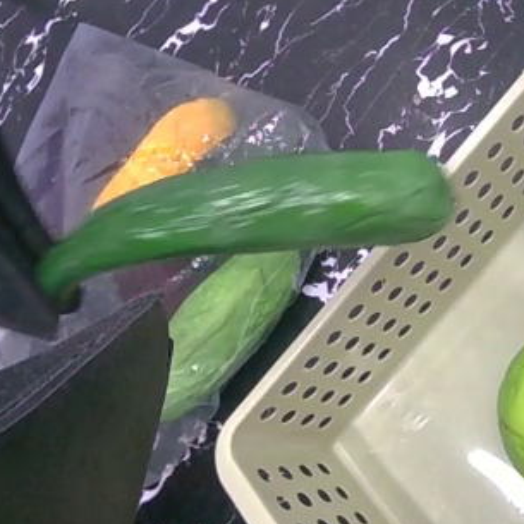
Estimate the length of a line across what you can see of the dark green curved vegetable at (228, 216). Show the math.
Physical span ≈ 12.9 cm
Opposite edges: (57, 244), (446, 182)
Span in pixels = √((446 - 57)² + (244 - 182)²) = 394 px
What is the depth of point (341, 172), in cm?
22.4
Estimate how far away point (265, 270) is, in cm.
39.2
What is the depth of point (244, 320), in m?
0.39
